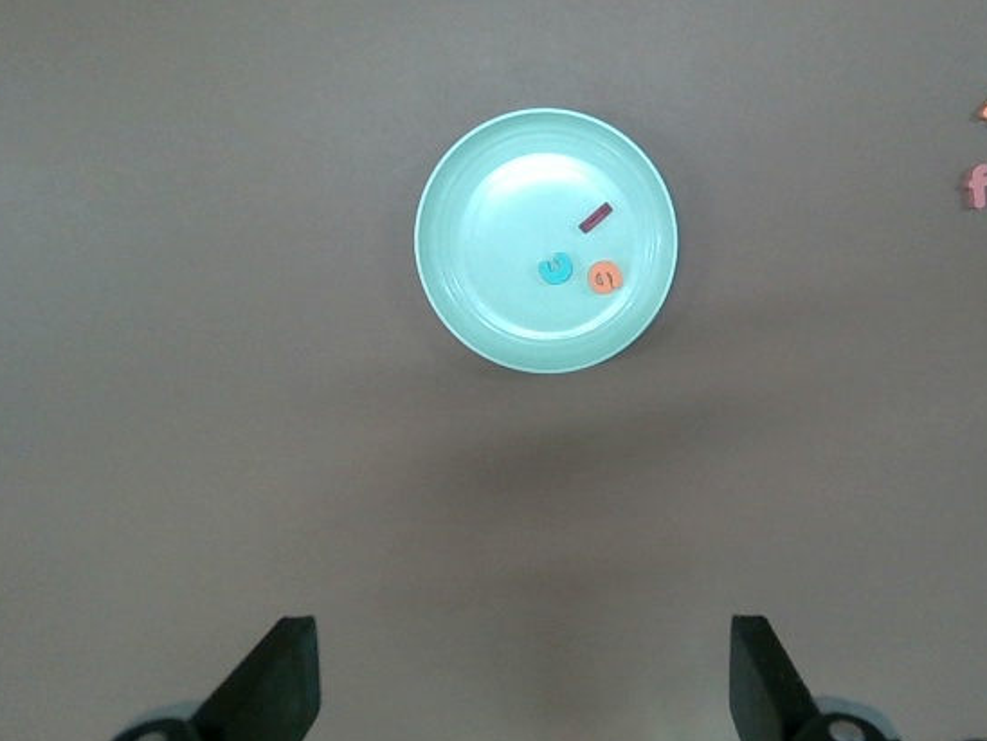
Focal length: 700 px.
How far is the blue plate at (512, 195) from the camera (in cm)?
52.7
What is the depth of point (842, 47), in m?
0.520
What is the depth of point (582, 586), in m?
0.621
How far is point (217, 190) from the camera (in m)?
0.537
